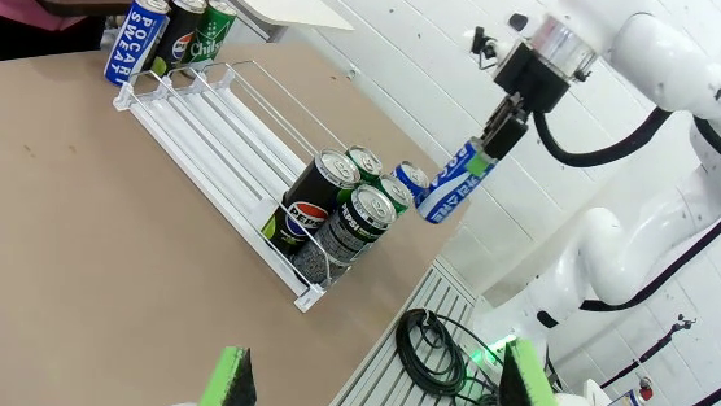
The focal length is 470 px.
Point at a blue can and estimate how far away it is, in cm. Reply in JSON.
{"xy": [468, 169], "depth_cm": 59.1}
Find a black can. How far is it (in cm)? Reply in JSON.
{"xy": [188, 7], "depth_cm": 62.2}
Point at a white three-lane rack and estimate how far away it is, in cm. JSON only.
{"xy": [223, 125], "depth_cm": 69.9}
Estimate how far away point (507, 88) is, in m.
0.53
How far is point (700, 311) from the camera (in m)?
1.50
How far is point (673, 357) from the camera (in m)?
1.61
